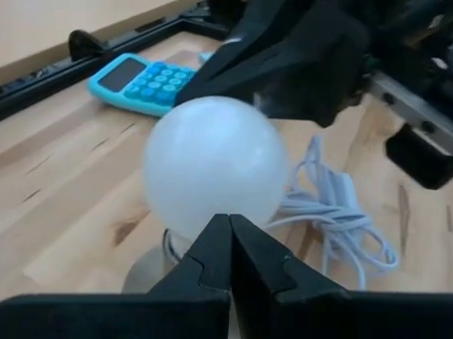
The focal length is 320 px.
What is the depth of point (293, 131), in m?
0.38
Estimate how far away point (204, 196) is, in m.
0.14
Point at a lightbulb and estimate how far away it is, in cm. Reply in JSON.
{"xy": [216, 159], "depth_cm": 13.5}
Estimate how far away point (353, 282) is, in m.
0.24
